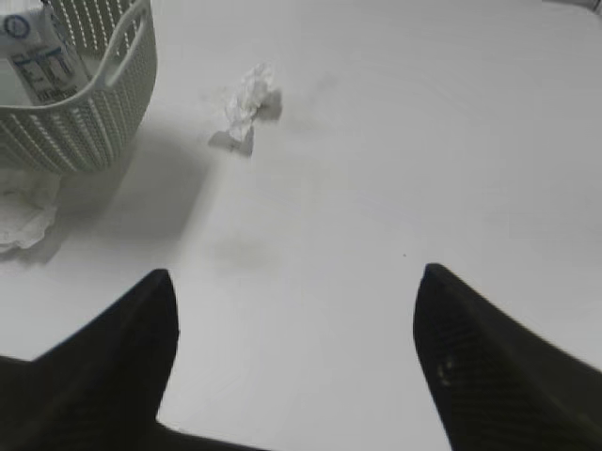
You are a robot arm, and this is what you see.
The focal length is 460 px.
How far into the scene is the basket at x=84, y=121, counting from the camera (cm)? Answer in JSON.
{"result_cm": 29.3}
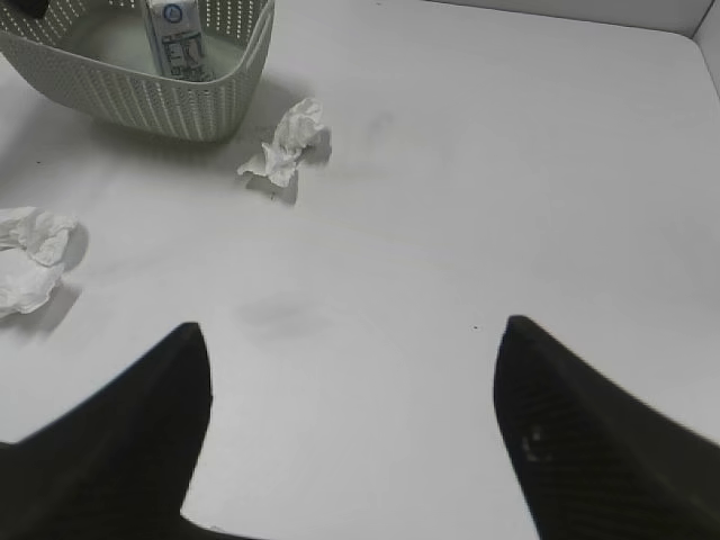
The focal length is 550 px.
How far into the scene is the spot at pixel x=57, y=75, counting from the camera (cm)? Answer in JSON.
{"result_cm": 41.1}
